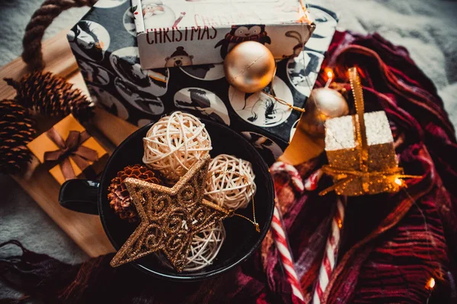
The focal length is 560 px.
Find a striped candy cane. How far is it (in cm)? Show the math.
Pixel: (285, 253)
Edges: (275, 206), (302, 300)
Size in pixels = √((302 − 275)² + (300 − 206)²) = 98 px
Actual size ≈ 7.8 cm
Distance from the camera = focal length × actual size / size in pixels = 560 × 7.8 / 98 = 44.6 cm
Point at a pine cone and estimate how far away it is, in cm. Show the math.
Pixel: (52, 96)
Edges: (4, 80), (93, 110)
Size in pixels = √((93 − 4)² + (110 − 80)²) = 94 px
Actual size ≈ 7.6 cm
Distance from the camera = focal length × actual size / size in pixels = 560 × 7.6 / 94 = 45.3 cm
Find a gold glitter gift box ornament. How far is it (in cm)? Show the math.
Pixel: (361, 151)
Edges: (349, 69), (369, 194)
Size in pixels = √((369 − 349)² + (194 − 69)²) = 127 px
Actual size ≈ 10.0 cm
Distance from the camera = focal length × actual size / size in pixels = 560 × 10.0 / 127 = 44.1 cm
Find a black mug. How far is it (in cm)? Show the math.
Pixel: (232, 226)
Edges: (59, 195), (272, 210)
Size in pixels = √((272 − 59)² + (210 − 195)²) = 214 px
Actual size ≈ 15.0 cm
Distance from the camera = focal length × actual size / size in pixels = 560 × 15.0 / 214 = 39.3 cm
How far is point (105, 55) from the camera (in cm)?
42.0
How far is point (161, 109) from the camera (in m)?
0.451
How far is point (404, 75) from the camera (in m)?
0.518
